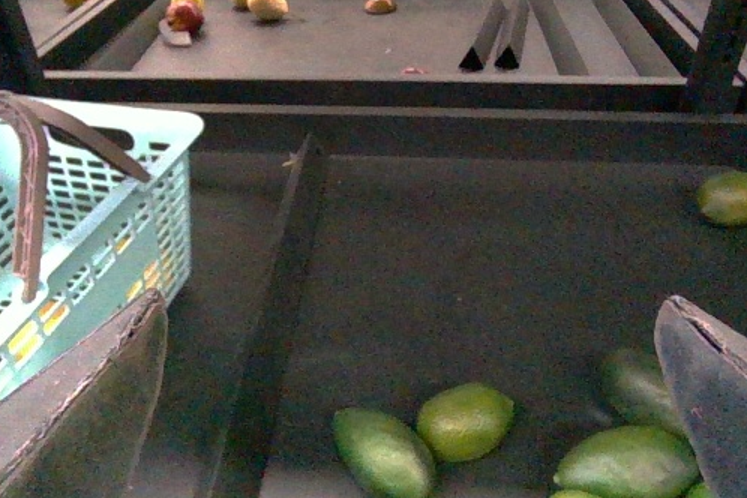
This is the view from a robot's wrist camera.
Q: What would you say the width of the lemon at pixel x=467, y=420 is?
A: I'd estimate 7.7 centimeters.
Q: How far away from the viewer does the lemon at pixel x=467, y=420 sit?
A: About 48.6 centimeters from the camera.
